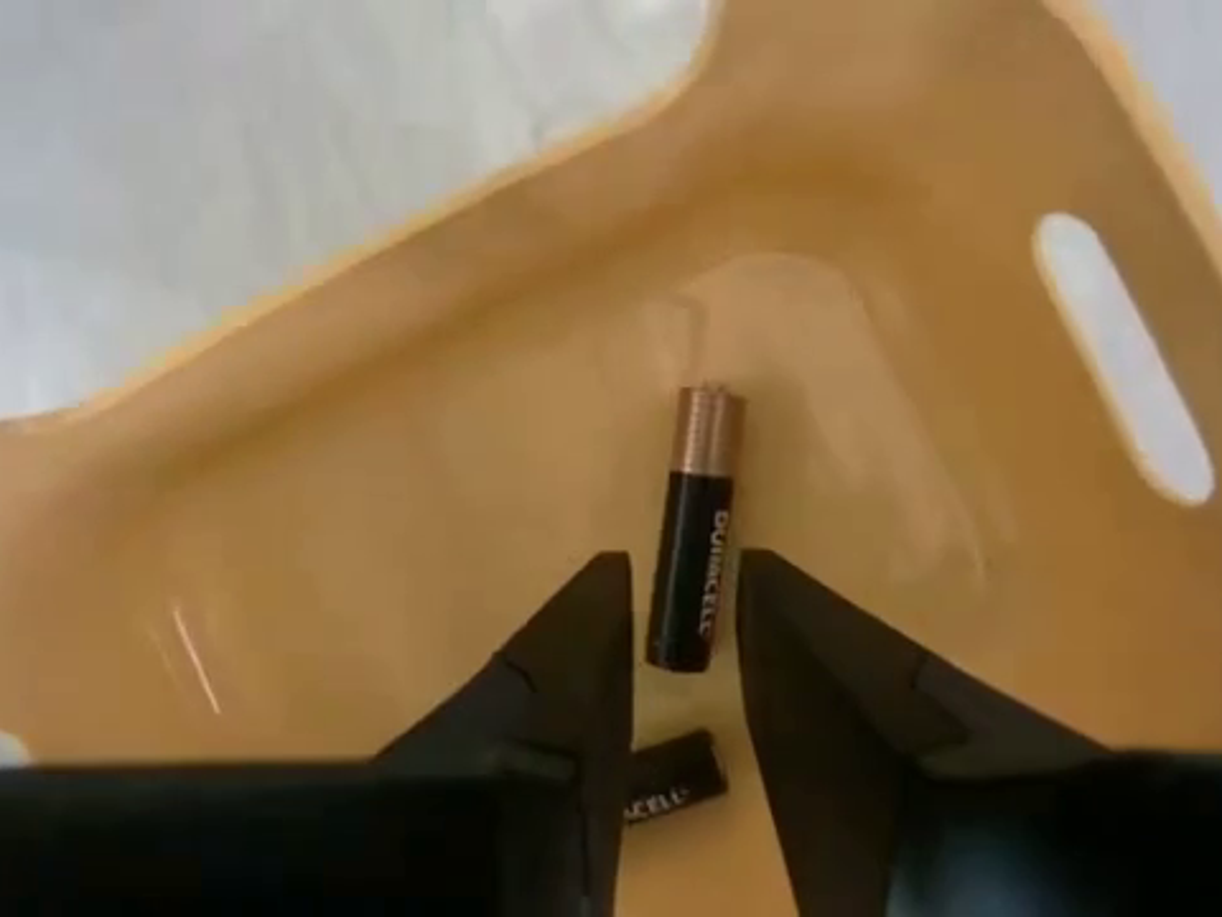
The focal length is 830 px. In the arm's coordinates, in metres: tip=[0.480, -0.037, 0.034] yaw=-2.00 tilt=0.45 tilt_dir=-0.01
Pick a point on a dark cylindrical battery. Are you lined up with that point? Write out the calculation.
Dark cylindrical battery: pixel (691, 574)
Where the gripper would land: (694, 587)
Error right in the image ≈ 0.000 m
Error up in the image ≈ 0.001 m
Image right, in the arm's axes = (cos(yaw), sin(yaw)) = (cos(-2.00), sin(-2.00)) = (-0.416, -0.909)
Image up, in the arm's axes = (-sin(yaw), cos(yaw)) = (0.909, -0.416)
Move = error right * image right + error up * image up = 0.000 * (-0.416, -0.909) + 0.001 * (0.909, -0.416) = (0.001, 0.000) m
Target = tip + move = (0.480, -0.037) + (0.001, 0.000) = (0.481, -0.037) m
Length of the move = sqrt(0.001^2 + 0.000^2) = 0.001 m
Lined up (within 0.02 m)? 0.001 < 0.02, so yes
